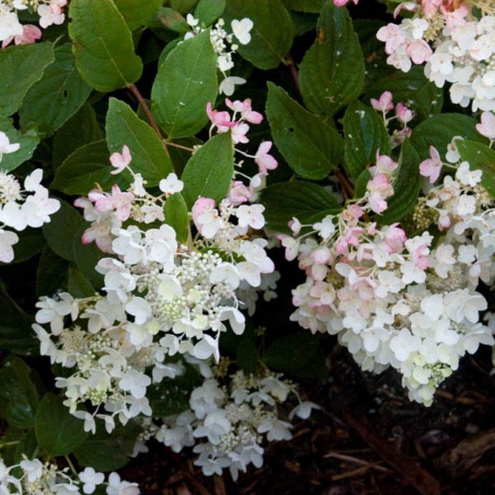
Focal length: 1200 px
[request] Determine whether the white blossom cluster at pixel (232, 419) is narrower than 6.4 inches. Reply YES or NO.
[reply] YES
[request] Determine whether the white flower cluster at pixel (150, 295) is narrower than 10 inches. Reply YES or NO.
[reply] YES
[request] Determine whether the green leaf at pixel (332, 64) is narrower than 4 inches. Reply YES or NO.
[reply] YES
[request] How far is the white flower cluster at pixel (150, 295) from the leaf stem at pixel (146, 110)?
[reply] Roughly 15.8 centimeters in a straight line.
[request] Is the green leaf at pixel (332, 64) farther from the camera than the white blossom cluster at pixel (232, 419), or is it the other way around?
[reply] the white blossom cluster
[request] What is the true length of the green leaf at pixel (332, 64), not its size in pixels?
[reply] 8.0 centimeters end to end.
